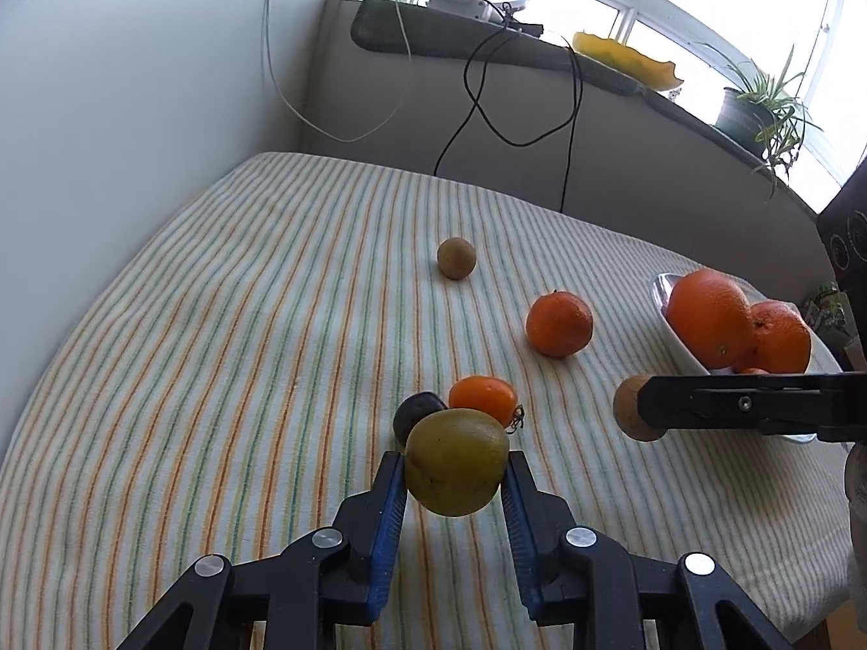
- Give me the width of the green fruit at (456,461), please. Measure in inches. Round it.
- Maybe 1 inch.
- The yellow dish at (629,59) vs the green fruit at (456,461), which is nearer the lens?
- The nearer one is the green fruit.
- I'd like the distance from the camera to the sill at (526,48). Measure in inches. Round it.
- 16 inches or so.
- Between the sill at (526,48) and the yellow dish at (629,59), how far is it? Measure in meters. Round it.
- ~0.18 meters
